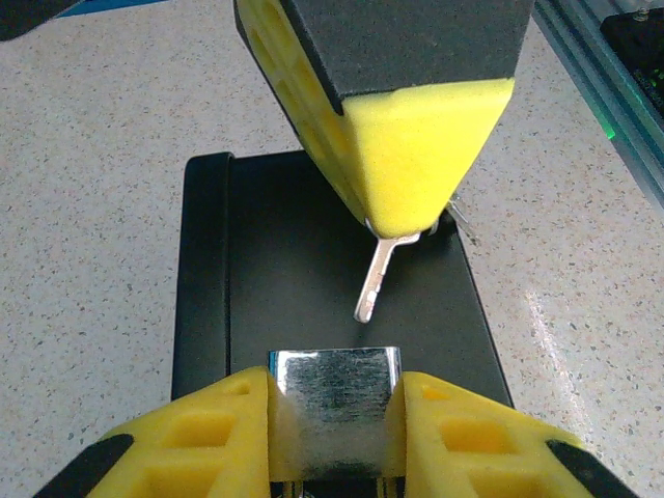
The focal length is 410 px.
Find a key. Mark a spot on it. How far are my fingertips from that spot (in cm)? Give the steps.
Where the fingertips would meet: at (337, 396), depth ≈ 9.3 cm
Key: at (386, 246), depth ≈ 10.0 cm
Ahead = object depth - fingertip depth = 10.0 - 9.3 = 0.7 cm
Right of the fingertips ≈ 1.2 cm
Down from the fingertips ≈ -3.5 cm
Distance = √(ahead² + right² + down²) = √(0.7² + 1.2² + (-3.5)²) = 3.8 cm
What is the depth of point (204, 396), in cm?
7.7
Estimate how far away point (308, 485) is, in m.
0.080
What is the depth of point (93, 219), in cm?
35.2
